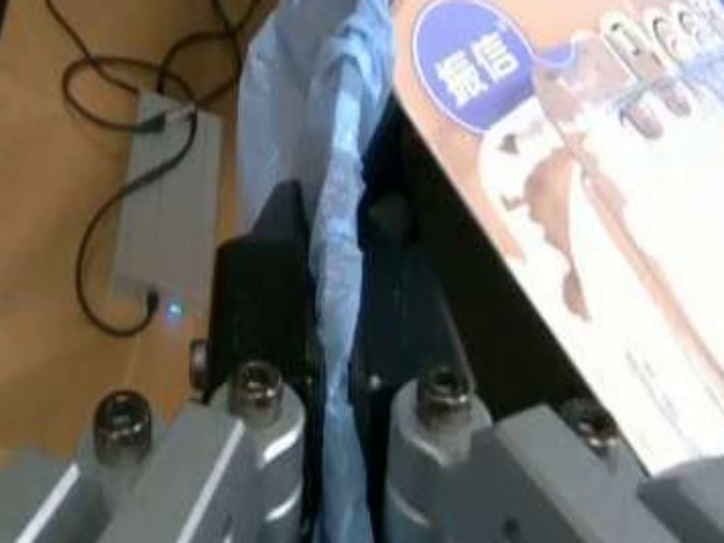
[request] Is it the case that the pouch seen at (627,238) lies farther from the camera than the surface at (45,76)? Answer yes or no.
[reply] no
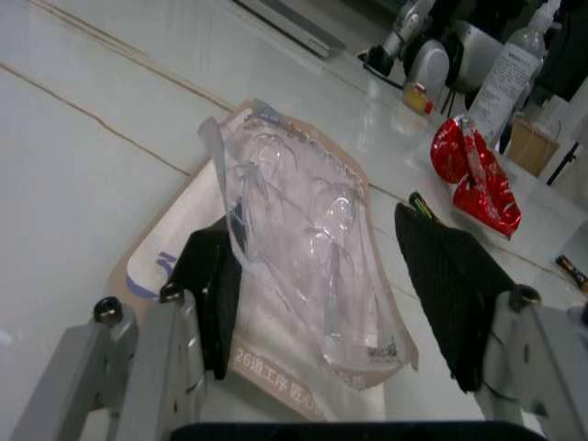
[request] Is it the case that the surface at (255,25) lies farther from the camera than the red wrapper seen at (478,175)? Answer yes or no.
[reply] yes
